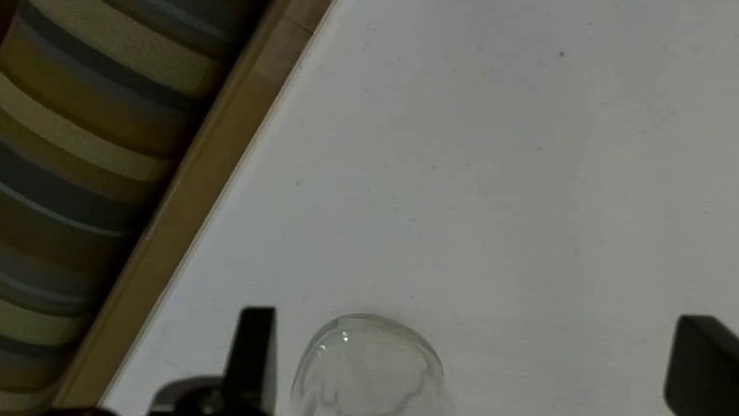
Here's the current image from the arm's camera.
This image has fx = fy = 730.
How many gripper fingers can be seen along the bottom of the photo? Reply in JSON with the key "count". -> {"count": 2}
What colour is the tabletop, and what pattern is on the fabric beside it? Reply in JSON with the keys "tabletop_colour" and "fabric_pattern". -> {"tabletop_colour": "white", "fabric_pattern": "striped"}
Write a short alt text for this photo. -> Clear glass object near robot gripper
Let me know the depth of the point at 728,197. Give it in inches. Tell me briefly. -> Roughly 16.0 in from the viewpoint.
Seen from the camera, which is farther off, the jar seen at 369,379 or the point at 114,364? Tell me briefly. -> The point at 114,364 is further away.
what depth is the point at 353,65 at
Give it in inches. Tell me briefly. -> Approximately 14.7 in.
